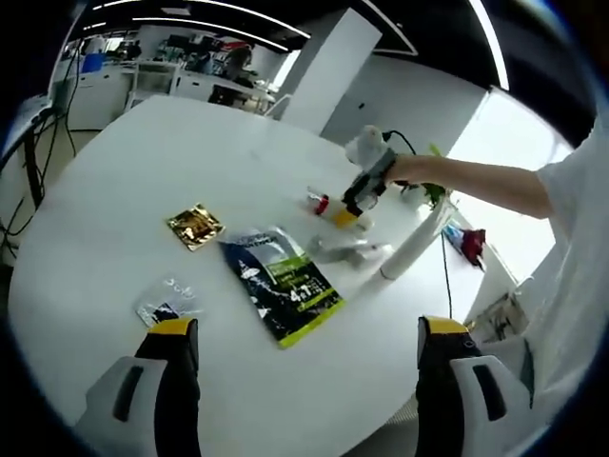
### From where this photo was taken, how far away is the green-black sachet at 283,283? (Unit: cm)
Approximately 24.1cm.

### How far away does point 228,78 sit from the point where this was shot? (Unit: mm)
Close to 2394mm.

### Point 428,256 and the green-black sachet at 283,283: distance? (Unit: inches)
~21.3in

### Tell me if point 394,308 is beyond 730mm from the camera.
no

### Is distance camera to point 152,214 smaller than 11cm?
no

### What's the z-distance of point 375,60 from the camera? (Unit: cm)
Depth: 267.9cm.

